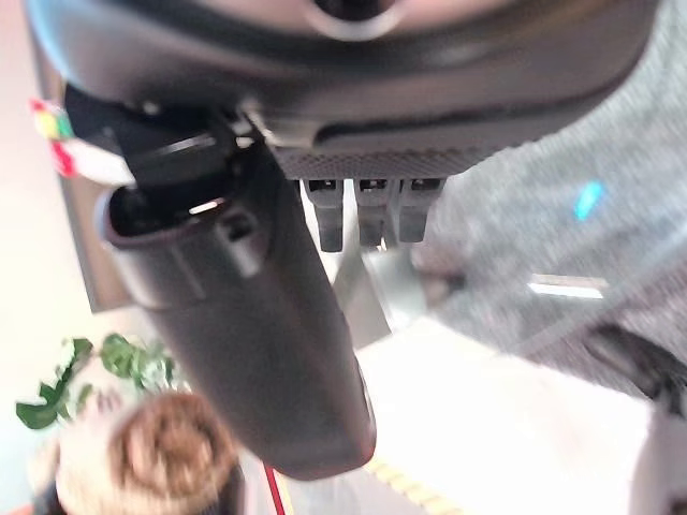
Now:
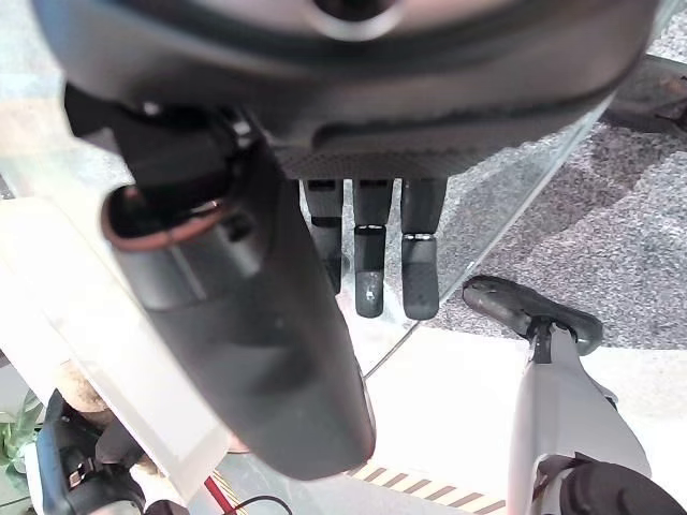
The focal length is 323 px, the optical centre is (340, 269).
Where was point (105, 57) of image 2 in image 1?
on the gripper
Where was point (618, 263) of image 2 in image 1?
out of view
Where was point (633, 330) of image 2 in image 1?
out of view
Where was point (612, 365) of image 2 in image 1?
out of view
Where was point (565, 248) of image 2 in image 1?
out of view
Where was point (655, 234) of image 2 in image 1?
out of view
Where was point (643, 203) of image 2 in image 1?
out of view
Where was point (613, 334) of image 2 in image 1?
out of view
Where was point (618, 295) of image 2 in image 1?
out of view
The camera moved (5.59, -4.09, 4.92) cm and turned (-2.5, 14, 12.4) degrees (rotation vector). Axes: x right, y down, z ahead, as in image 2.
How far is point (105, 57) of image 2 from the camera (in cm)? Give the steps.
In image 1: it moves with the camera, so can't triangulate
Depth by eye ~ 4.3 cm
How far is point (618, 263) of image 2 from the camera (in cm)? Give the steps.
In image 1: out of view, so can't triangulate
Depth by eye ~ 49.1 cm
